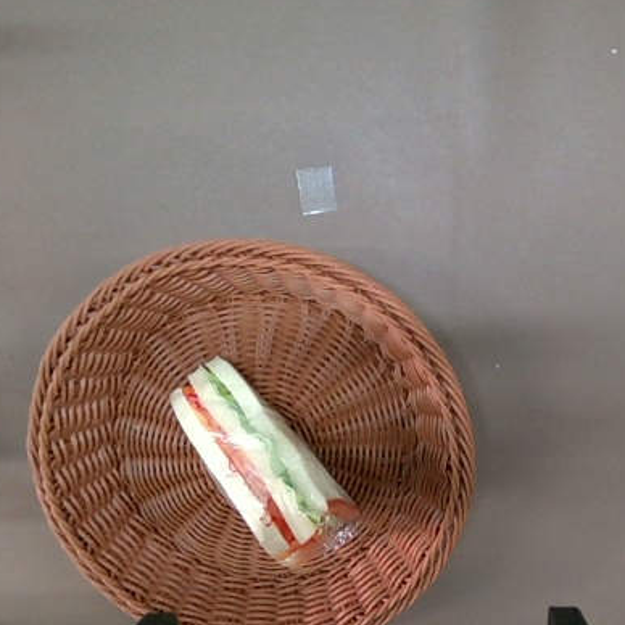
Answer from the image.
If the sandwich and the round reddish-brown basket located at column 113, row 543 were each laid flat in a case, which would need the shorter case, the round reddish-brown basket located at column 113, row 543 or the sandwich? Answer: the sandwich
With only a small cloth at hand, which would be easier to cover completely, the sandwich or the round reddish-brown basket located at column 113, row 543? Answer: the sandwich
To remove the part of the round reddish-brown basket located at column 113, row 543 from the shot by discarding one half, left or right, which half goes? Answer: left
